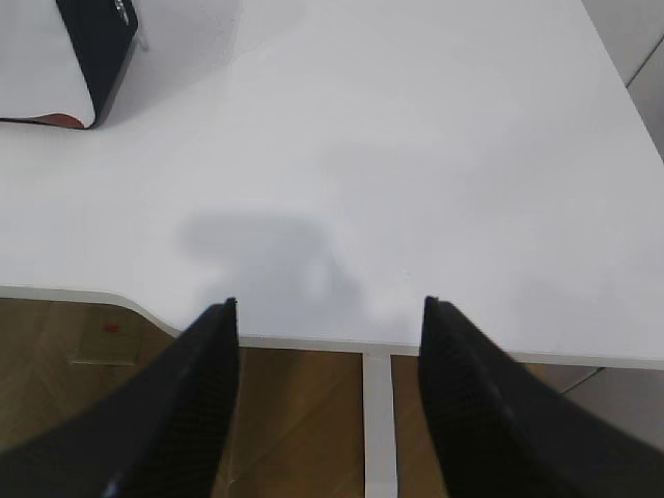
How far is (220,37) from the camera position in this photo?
49.4cm

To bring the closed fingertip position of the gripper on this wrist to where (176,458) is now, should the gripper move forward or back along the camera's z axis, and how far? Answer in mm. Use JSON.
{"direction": "back", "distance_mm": 43}

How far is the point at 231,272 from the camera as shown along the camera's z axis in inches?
13.74

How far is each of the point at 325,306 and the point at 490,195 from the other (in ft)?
0.57

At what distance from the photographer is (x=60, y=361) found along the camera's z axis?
1119 mm

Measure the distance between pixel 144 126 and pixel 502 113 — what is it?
1.046 feet

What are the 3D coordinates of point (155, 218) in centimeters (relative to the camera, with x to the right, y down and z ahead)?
(-12.9, -0.8, 36.6)

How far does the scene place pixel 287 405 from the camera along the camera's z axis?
1.13m

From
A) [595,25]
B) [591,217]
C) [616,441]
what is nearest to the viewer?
[616,441]

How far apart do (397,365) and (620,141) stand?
877mm

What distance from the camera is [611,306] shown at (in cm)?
37.1

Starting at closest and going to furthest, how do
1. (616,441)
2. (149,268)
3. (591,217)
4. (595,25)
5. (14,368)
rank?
1. (616,441)
2. (149,268)
3. (591,217)
4. (595,25)
5. (14,368)

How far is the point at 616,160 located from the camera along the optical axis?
0.46 meters

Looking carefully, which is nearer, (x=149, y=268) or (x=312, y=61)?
(x=149, y=268)

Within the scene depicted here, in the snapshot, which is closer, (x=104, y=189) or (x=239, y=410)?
(x=104, y=189)

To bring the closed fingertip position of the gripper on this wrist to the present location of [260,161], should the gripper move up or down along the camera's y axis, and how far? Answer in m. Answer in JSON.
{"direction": "up", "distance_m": 0.080}

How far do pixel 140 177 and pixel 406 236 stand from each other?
205 millimetres

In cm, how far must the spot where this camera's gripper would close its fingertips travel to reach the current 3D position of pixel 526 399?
5.3

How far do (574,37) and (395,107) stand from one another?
0.25m

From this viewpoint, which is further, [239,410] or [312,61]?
[239,410]

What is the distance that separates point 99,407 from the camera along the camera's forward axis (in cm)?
7.7

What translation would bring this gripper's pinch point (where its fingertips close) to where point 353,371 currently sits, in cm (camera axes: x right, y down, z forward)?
(4.5, 30.7, 106.8)

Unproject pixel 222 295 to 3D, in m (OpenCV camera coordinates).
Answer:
(-0.074, 0.044, 0.339)

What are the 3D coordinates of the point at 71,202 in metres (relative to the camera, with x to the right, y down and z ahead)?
(-0.187, -0.019, 0.364)

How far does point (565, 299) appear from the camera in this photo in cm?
36.9

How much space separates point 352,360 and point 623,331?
2.930 feet

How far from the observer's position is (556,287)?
1.228 ft
